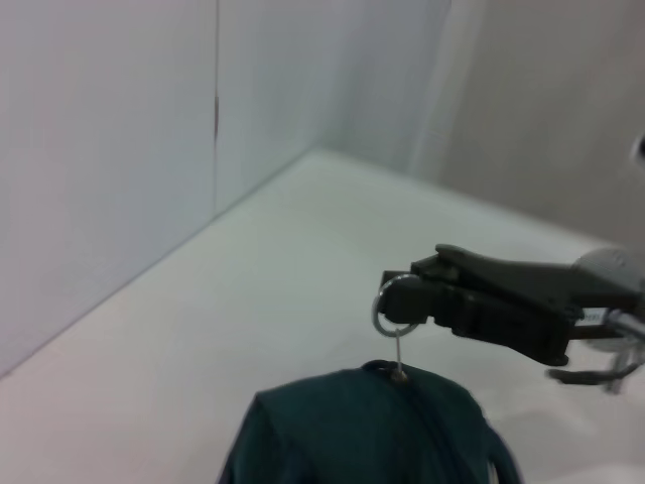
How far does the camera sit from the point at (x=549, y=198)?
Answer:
It's about 1322 millimetres away.
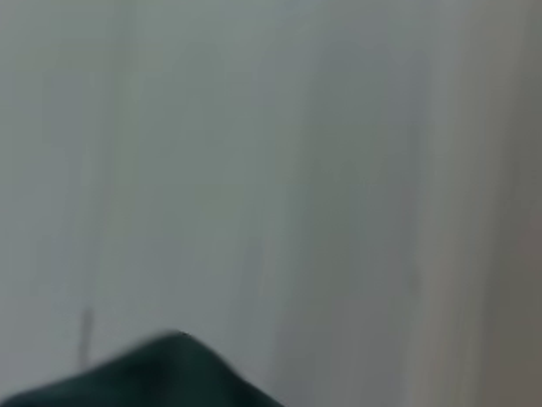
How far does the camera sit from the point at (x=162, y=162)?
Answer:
It's about 817 millimetres away.
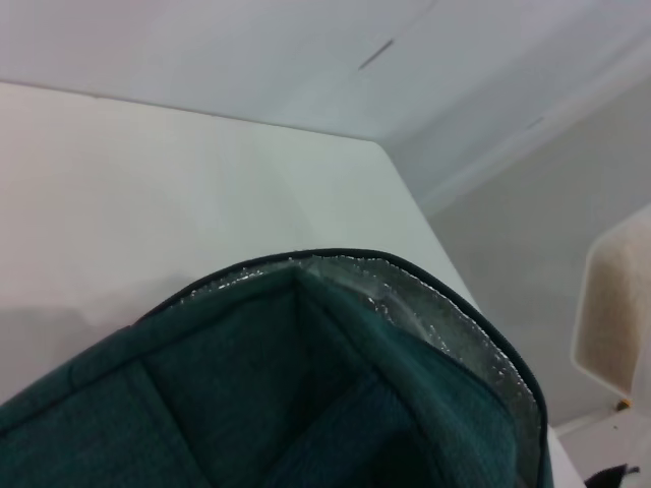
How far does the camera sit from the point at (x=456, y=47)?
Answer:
It's about 696 millimetres away.
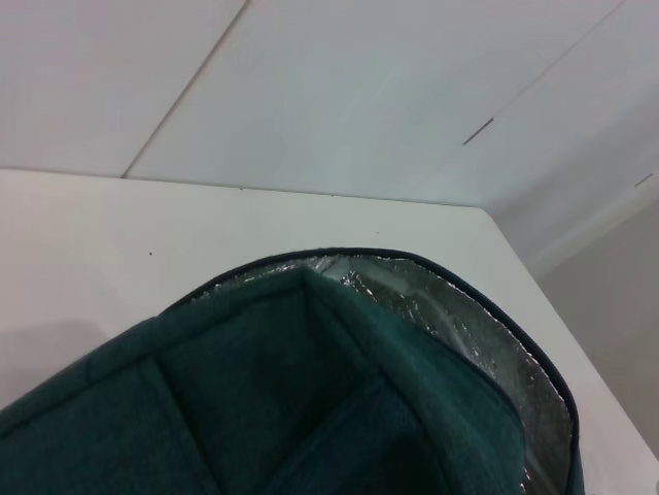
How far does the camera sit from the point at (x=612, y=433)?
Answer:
It's about 781 millimetres away.
